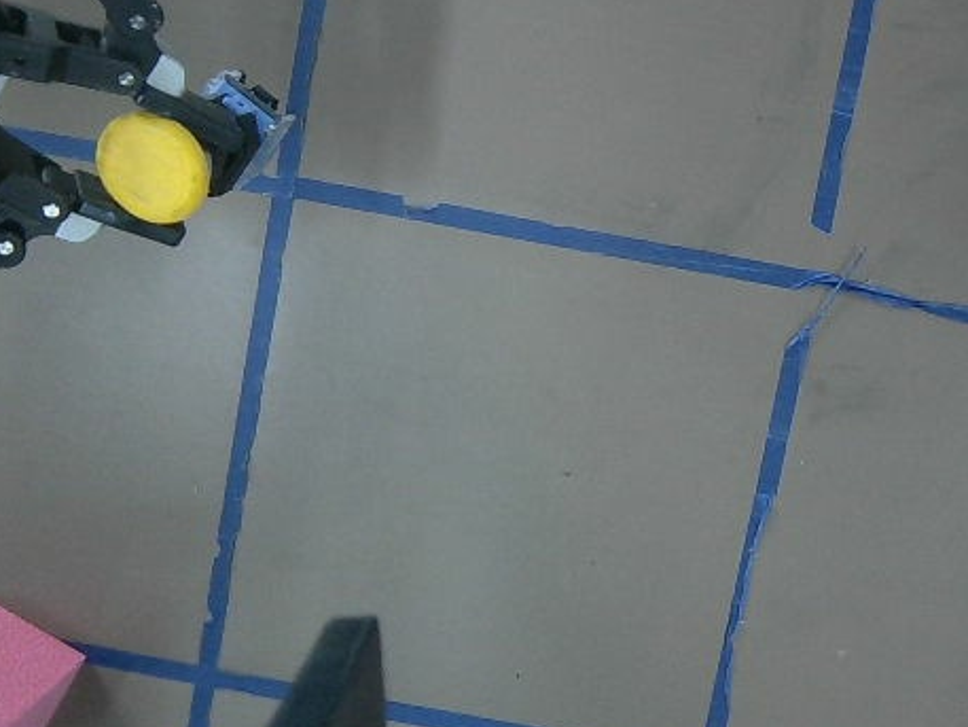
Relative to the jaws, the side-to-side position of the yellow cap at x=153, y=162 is 16.2 centimeters left.
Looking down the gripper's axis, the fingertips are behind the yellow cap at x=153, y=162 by 17.4 centimeters.
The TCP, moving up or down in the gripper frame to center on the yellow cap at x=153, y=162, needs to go 8.0 centimeters up.
